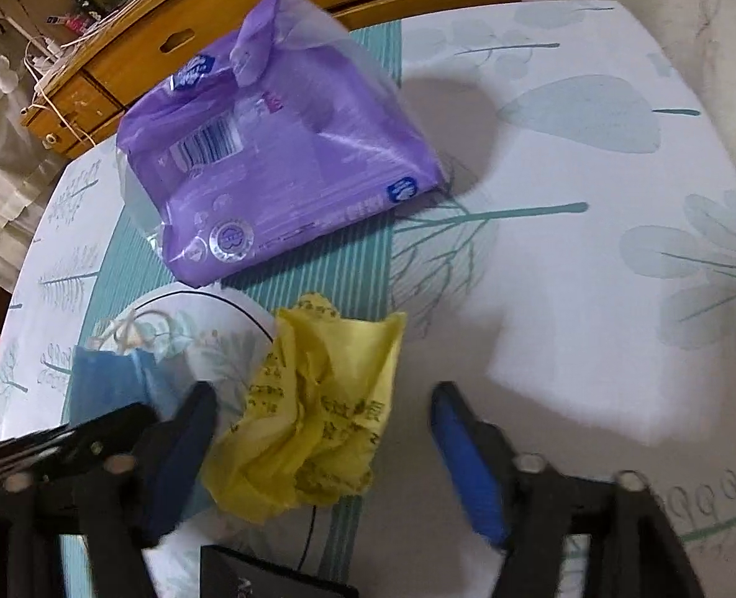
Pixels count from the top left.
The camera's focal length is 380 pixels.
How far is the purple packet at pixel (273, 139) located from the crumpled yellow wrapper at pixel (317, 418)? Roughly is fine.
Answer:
About 126 millimetres.
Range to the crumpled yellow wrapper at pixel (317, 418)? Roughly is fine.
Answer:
About 102 millimetres.
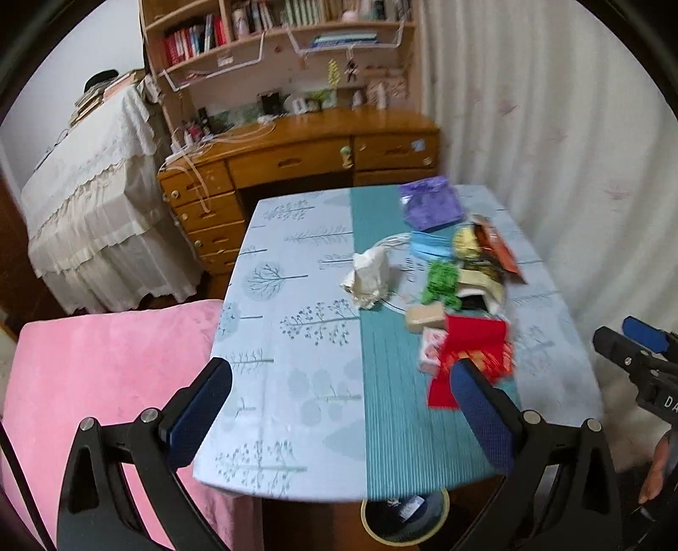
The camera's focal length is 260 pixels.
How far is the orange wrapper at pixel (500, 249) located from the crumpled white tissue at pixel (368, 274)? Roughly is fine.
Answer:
About 233 millimetres.
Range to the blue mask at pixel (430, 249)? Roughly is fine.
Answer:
About 452 millimetres.
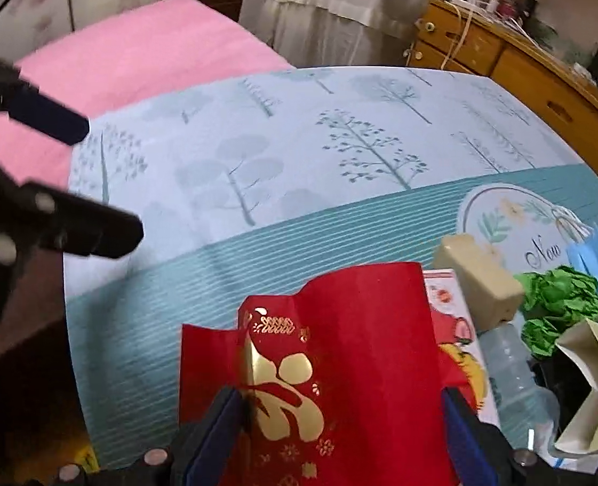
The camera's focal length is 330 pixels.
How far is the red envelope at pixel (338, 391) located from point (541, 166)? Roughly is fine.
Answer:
About 391 millimetres.
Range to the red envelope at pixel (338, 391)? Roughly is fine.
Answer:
About 101 millimetres.
